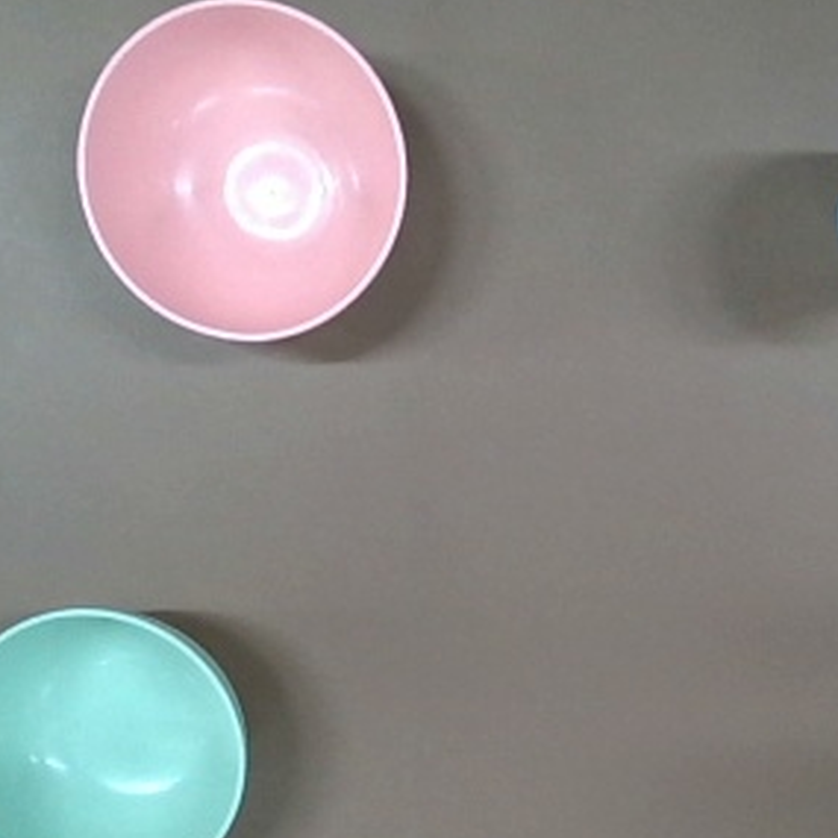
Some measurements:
From the image, the width of the pink bowl at [236, 142] is estimated at 13.6 centimeters.
Along the camera's viewing axis, the pink bowl at [236, 142] is 49.9 centimeters out.
